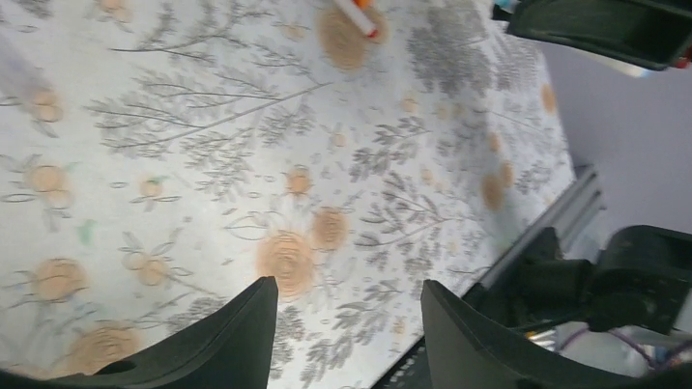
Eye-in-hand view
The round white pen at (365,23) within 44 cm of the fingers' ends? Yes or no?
Yes.

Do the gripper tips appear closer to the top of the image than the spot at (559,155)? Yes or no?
No.

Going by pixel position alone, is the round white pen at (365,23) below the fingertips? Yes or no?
No.

